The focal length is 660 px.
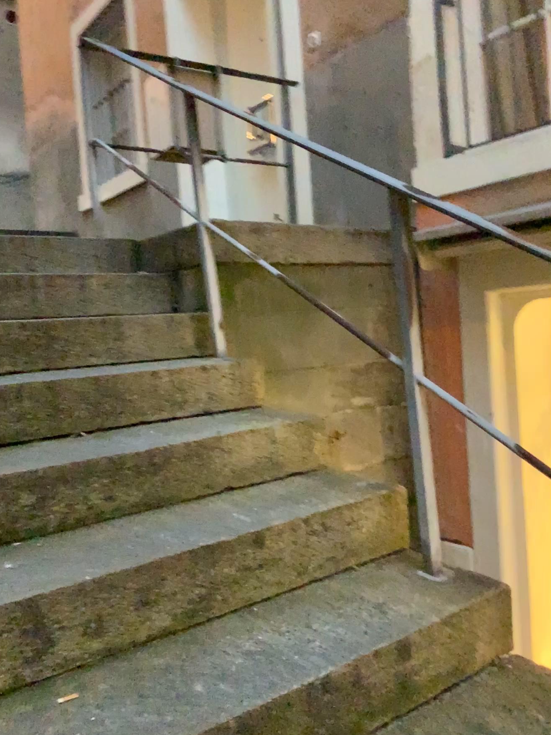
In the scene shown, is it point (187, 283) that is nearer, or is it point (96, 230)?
point (187, 283)

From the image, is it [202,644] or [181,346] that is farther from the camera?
[181,346]

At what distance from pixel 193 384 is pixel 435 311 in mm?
1317

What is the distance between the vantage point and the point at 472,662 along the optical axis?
1.49 metres

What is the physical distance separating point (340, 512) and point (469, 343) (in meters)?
1.44

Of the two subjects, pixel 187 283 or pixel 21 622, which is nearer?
pixel 21 622

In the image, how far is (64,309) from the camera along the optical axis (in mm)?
2322

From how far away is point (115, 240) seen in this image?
114 inches

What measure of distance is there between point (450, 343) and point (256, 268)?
97 centimetres

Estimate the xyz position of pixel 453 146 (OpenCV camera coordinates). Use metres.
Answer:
(0.81, -1.00, 2.99)

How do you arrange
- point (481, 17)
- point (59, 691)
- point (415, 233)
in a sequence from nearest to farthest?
point (59, 691) < point (415, 233) < point (481, 17)

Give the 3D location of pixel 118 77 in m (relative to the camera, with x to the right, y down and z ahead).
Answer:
(-0.81, -1.50, 3.40)

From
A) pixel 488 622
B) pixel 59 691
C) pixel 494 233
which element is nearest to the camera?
pixel 59 691

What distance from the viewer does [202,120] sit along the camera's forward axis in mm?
3918

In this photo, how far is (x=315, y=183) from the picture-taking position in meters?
3.49

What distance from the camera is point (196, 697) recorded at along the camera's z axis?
112cm

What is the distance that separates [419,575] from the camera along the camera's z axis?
1.60 m

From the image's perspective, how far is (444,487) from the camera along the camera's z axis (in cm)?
298

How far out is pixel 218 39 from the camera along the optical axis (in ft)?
15.2

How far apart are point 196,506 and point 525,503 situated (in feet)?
6.24

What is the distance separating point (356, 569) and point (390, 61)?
240 cm

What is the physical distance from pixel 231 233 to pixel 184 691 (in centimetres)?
182

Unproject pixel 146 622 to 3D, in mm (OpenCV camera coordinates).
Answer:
(-255, 504, 1324)
